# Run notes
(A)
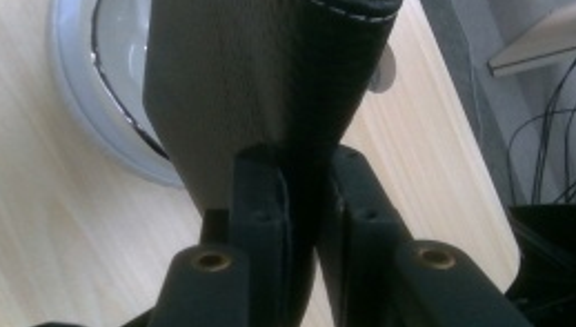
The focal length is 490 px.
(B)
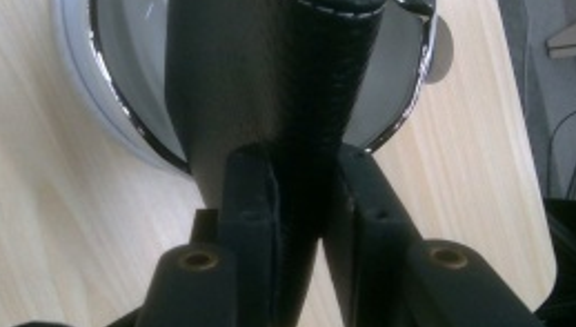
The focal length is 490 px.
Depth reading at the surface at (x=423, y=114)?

13.7 inches

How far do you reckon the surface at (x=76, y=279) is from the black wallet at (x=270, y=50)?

7.4 inches

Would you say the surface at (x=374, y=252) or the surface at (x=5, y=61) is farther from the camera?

the surface at (x=5, y=61)

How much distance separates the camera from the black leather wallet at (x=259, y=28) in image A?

3.4 inches

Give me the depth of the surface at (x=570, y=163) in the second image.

68.9 inches

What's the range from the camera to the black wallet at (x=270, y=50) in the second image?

3.3 inches

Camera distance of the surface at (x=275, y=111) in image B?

3.4 inches

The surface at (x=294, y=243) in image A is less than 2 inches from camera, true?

no

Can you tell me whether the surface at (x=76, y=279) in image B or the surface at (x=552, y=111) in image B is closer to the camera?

the surface at (x=76, y=279) in image B

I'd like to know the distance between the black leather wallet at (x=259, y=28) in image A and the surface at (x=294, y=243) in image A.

1.7 inches

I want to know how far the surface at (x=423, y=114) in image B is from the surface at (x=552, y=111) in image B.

60.7 inches

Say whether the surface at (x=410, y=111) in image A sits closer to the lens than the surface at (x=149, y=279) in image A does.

no

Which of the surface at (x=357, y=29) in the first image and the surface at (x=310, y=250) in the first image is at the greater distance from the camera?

the surface at (x=310, y=250) in the first image

